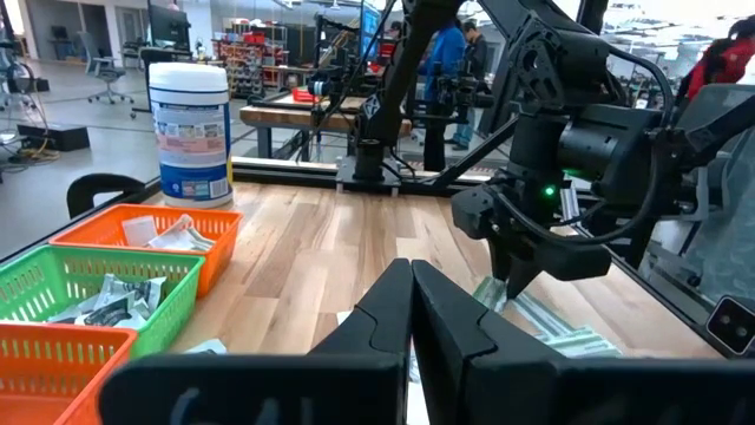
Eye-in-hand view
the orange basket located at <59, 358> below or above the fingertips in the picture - below
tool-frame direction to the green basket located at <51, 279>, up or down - down
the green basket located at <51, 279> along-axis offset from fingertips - 220 millimetres
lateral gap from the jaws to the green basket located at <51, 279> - left by 325 millimetres
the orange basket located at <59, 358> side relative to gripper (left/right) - left
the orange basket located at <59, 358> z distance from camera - 261 millimetres
